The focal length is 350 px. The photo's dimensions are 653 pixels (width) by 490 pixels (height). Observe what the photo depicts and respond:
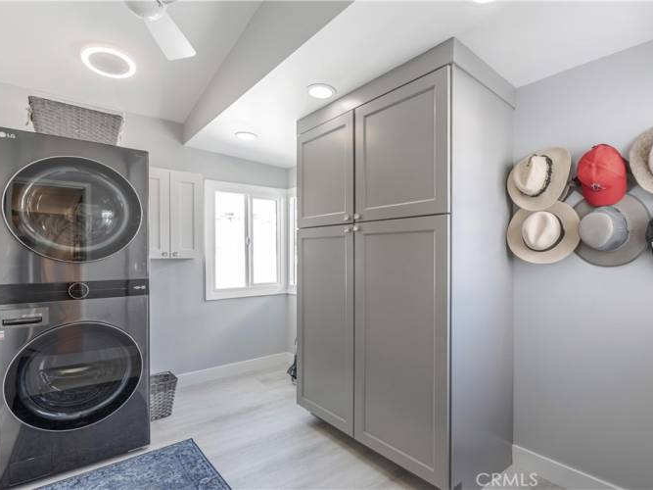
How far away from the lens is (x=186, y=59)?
2420 millimetres

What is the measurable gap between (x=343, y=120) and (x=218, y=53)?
104 cm

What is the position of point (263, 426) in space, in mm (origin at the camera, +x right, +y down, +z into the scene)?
(-433, 1260, 2406)

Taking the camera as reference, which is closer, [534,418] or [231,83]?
[534,418]

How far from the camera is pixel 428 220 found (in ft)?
5.39

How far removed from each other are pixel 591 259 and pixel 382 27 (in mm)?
1503

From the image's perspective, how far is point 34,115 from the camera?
1.91 meters

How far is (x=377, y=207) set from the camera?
1.90m

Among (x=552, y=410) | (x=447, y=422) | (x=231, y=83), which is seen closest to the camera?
(x=447, y=422)

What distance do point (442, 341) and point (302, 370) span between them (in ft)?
4.03

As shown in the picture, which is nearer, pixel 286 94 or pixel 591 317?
pixel 591 317

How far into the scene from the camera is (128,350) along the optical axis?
79.5 inches

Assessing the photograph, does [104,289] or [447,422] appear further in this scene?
[104,289]

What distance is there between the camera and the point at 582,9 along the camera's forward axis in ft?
4.50

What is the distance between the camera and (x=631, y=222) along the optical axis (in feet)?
5.20

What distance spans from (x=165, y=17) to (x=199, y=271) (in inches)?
90.6

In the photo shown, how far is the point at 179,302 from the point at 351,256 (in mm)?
1883

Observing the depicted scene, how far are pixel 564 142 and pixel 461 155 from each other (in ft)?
2.17

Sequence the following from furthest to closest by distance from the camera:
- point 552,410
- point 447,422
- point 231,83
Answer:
1. point 231,83
2. point 552,410
3. point 447,422

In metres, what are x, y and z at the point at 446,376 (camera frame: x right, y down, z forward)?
(0.55, 0.60, 1.57)

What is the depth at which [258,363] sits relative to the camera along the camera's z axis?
11.8ft

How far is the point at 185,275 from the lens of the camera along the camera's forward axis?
3.18 meters

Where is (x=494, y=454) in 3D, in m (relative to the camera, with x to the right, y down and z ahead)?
(0.90, 1.12, 1.83)
